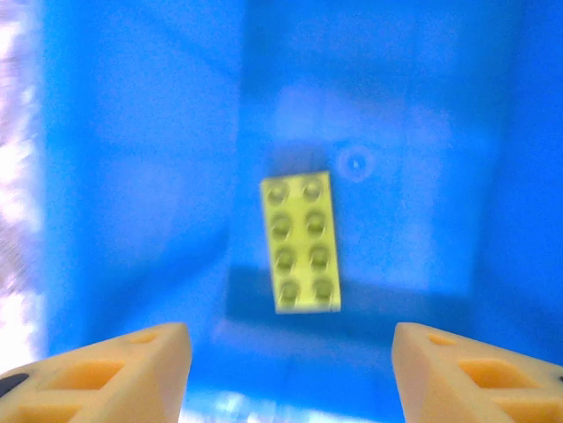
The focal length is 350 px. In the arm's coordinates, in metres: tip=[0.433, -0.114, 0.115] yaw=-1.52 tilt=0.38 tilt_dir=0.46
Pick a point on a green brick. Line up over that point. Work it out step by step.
Green brick: at (299, 242)
Where the gripper would land: (314, 272)
Error right in the image ~ -0.006 m
Error up in the image ~ 0.014 m
Image right, in the arm's axes = (cos(yaw), sin(yaw)) = (cos(-1.52), sin(-1.52)) = (0.051, -0.999)
Image up, in the arm's axes = (-sin(yaw), cos(yaw)) = (0.999, 0.051)
Move = error right * image right + error up * image up = -0.006 * (0.051, -0.999) + 0.014 * (0.999, 0.051) = (0.014, 0.007) m
Target = tip + move = (0.433, -0.114) + (0.014, 0.007) = (0.447, -0.107) m
Distance to move = sqrt(0.014**2 + 0.007**2) = 0.016 m
Lined up to begin with (within 0.02 m)? 0.016 < 0.02, so yes
